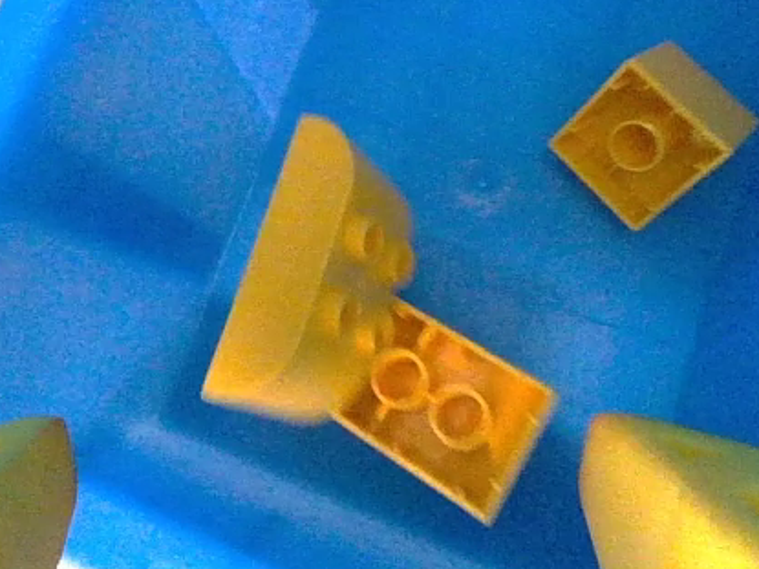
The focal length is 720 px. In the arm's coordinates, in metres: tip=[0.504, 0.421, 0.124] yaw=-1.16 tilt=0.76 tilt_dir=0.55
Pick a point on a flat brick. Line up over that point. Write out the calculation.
Flat brick: pixel (445, 412)
Where the gripper would land: (369, 432)
Offset right in the picture ~ 0.018 m
Offset up in the picture ~ 0.004 m
Picture right, in the arm's axes = (cos(yaw), sin(yaw)) = (cos(-1.16), sin(-1.16)) = (0.399, -0.917)
Picture up, in the arm's axes = (-sin(yaw), cos(yaw)) = (0.917, 0.399)
Move = offset right * picture right + offset up * picture up = 0.018 * (0.399, -0.917) + 0.004 * (0.917, 0.399) = (0.011, -0.015) m
Goal = tip + move = (0.504, 0.421) + (0.011, -0.015) = (0.515, 0.406) m
Distance to move = sqrt(0.011**2 + (-0.015)**2) = 0.019 m
Lined up before moving (within 0.02 m)? 0.019 < 0.02, so yes
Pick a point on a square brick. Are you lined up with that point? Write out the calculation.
Square brick: pixel (648, 134)
Where the gripper would land: (369, 432)
Offset right in the picture ~ 0.072 m
Offset up in the picture ~ 0.069 m
Picture right, in the arm's axes = (cos(yaw), sin(yaw)) = (cos(-1.16), sin(-1.16)) = (0.399, -0.917)
Picture up, in the arm's axes = (-sin(yaw), cos(yaw)) = (0.917, 0.399)
Move = offset right * picture right + offset up * picture up = 0.072 * (0.399, -0.917) + 0.069 * (0.917, 0.399) = (0.092, -0.038) m
Goal = tip + move = (0.504, 0.421) + (0.092, -0.038) = (0.596, 0.383) m
Distance to move = sqrt(0.092**2 + (-0.038)**2) = 0.100 m
Lined up (within 0.02 m)? 0.100 >= 0.02, so no
